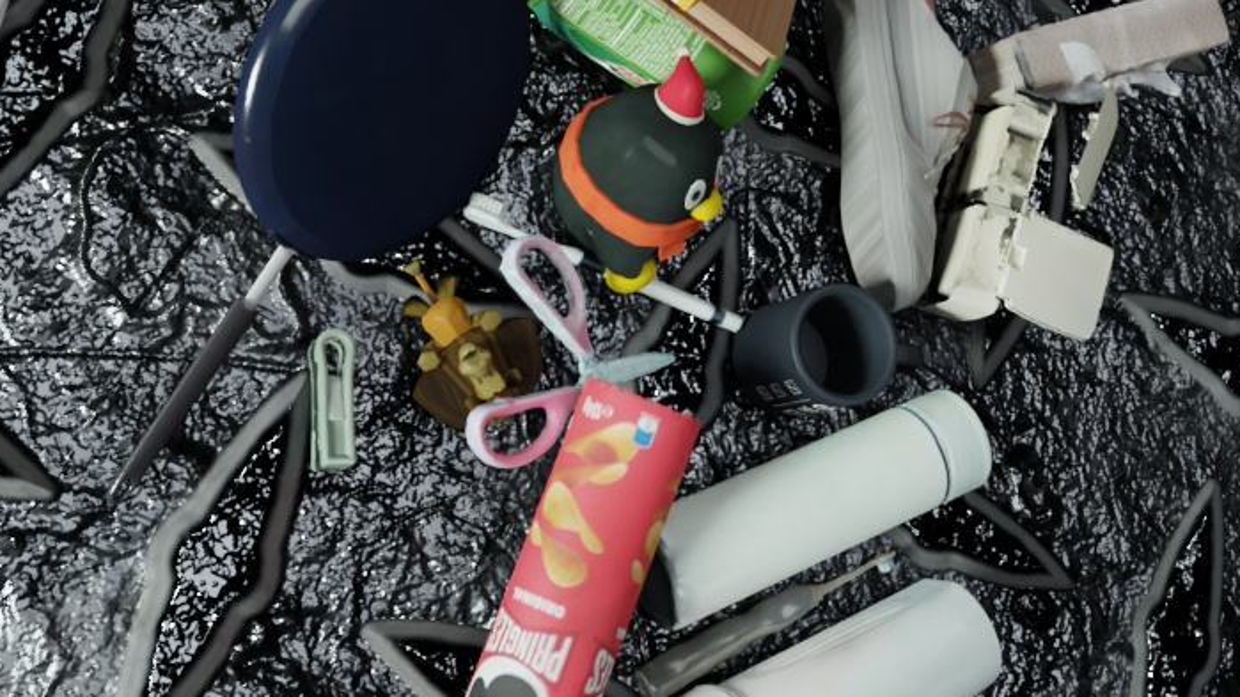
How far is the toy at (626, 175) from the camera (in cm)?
93.8
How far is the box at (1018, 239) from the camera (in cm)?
98.2
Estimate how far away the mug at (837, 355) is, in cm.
98.3
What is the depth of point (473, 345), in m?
0.87
